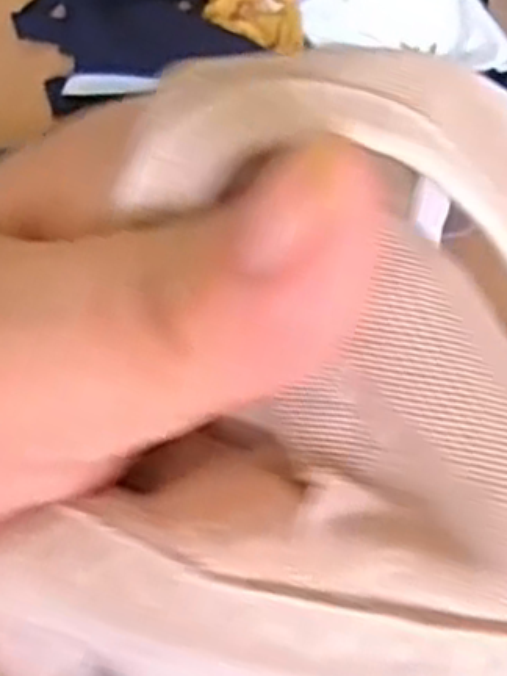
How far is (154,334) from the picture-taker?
0.405 ft

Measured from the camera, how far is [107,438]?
0.13 m

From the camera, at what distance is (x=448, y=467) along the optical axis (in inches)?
4.92

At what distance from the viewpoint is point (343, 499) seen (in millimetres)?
125

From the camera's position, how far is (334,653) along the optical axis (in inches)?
5.03

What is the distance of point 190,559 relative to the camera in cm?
12.9

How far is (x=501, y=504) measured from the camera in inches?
4.80

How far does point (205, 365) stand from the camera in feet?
0.40
